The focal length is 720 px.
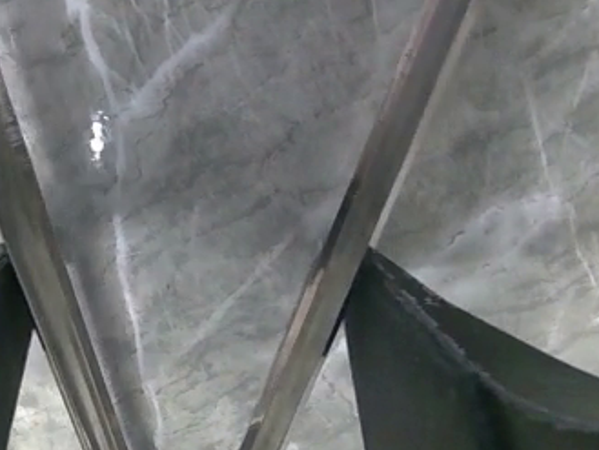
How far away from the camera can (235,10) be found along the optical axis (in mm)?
125

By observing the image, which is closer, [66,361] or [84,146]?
[84,146]

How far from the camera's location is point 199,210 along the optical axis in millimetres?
146

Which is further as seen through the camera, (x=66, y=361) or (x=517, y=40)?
(x=66, y=361)

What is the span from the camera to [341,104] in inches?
5.36

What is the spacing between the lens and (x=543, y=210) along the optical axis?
0.502ft

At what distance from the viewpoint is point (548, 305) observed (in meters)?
0.166

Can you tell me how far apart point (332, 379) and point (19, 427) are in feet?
0.258

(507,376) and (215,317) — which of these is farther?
(215,317)

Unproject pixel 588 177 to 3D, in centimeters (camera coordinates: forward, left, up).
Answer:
(15.0, -5.8, 1.0)

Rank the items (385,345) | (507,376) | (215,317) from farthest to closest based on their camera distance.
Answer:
(215,317) → (385,345) → (507,376)

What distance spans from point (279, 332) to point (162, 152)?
52 millimetres

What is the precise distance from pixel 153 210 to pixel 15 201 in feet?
0.092

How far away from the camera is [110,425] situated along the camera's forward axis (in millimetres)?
174

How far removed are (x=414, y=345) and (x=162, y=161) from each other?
6.4cm

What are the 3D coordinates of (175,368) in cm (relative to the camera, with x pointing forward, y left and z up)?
(16.8, 2.9, -3.4)

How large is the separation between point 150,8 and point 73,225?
0.161 ft

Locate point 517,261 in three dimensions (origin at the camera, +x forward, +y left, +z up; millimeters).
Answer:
(159, -46, -7)

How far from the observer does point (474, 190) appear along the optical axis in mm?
149

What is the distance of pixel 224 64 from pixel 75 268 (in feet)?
0.185

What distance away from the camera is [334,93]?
0.135m

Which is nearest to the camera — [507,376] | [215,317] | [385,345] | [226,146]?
[507,376]

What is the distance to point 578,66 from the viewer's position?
0.136 metres
